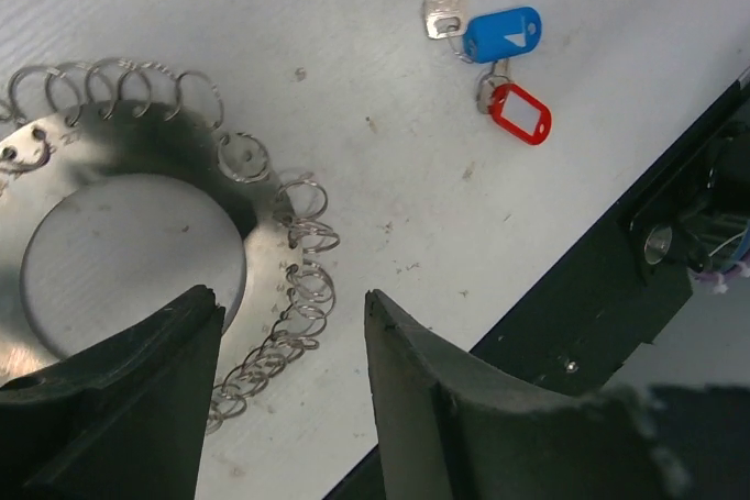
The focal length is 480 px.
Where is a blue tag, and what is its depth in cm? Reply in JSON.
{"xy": [504, 33], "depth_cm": 23.4}
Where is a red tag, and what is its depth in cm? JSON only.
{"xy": [519, 112], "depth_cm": 25.5}
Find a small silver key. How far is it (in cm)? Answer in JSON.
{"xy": [445, 11], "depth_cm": 22.1}
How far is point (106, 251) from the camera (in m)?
0.187
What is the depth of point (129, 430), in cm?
7.6
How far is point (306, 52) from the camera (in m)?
0.200
